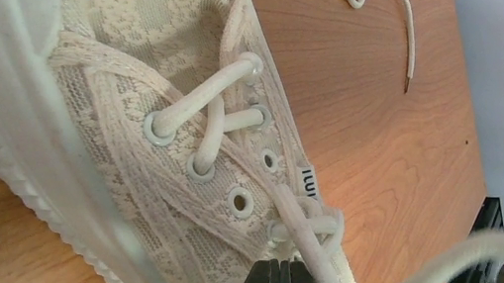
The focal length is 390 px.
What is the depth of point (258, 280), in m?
0.081
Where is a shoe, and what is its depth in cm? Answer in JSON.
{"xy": [126, 104], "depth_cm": 9.2}
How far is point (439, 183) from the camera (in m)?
0.434
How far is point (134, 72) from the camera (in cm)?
9.4
